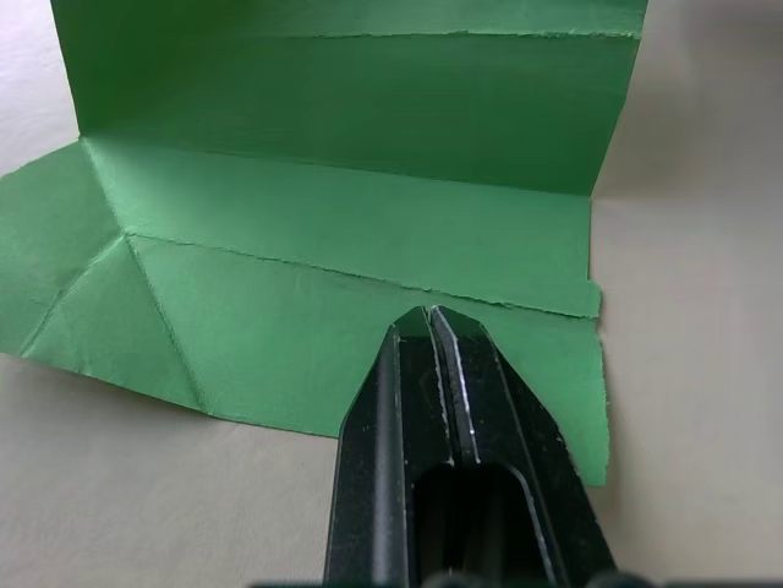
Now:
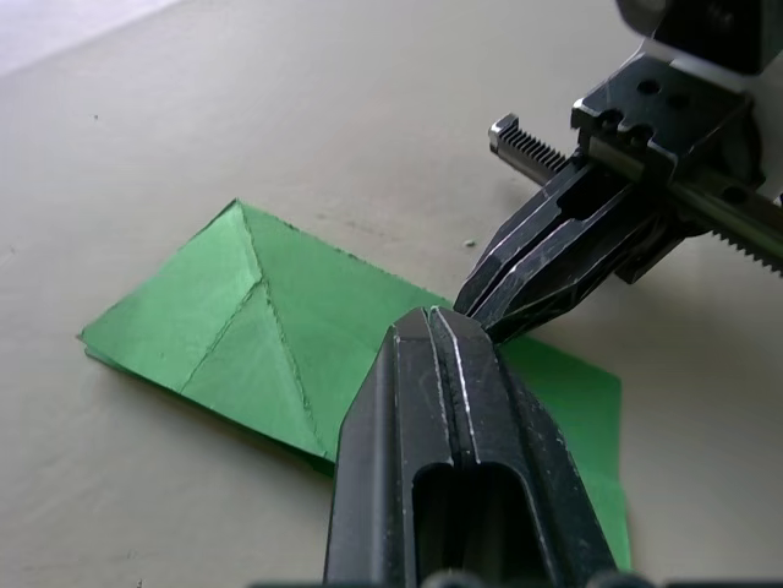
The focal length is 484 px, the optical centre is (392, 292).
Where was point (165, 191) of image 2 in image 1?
[5, 159]
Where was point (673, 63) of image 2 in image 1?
out of view
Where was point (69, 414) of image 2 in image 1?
out of view
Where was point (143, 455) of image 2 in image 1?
[19, 462]
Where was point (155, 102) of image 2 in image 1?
out of view
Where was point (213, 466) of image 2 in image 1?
[100, 452]
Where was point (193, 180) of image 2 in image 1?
[36, 136]
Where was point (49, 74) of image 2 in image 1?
out of view
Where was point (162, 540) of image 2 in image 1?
[54, 553]
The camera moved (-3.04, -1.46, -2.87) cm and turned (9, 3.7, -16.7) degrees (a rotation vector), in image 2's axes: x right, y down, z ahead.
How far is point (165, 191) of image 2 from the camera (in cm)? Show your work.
Same point in image 1: (5, 159)
Lens distortion: small
With the camera's turn undone = (5, 159) rotated by (-9, -3.7, 16.7) degrees = (17, 123)
Parallax in x = 17 − 165 = -148 px
Pixels from centre = 17 − 392 = -375 px
Depth = (focal length × move right − pixels from centre × move ahead) / parallax = (484 × (-3.04) − (-375) × (-2.87)) / (-148) = (-1471.36 − 1076.25) / (-148) = -2547.61 / (-148) = 17.2 cm
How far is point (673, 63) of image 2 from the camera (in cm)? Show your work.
Same point in image 1: out of view, so can't triangulate
Depth by eye ≈ 14.0 cm
